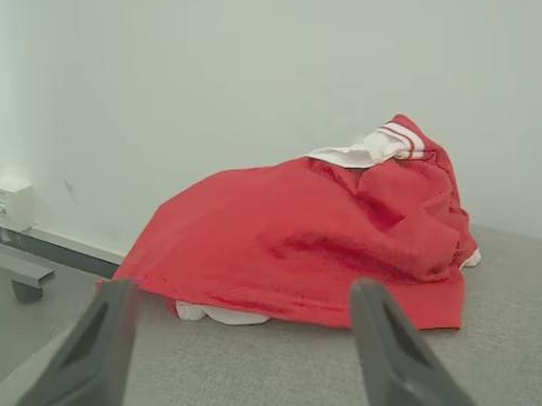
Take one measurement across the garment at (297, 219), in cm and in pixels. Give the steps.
Real size ≈ 25.4 cm
Edge pixels: (152, 218), (467, 222)
Size in pixels = √((467 − 152)² + (222 − 218)²) = 315 px
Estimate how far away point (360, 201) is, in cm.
41.2
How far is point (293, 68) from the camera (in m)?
0.744
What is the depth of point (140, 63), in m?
0.849
